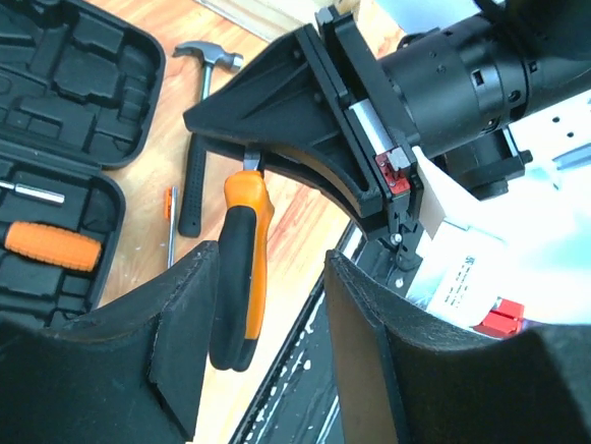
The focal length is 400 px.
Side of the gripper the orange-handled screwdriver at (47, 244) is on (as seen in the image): left
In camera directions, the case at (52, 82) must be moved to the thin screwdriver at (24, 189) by 0 centimetres to the left, 9 centimetres down and 4 centimetres back.
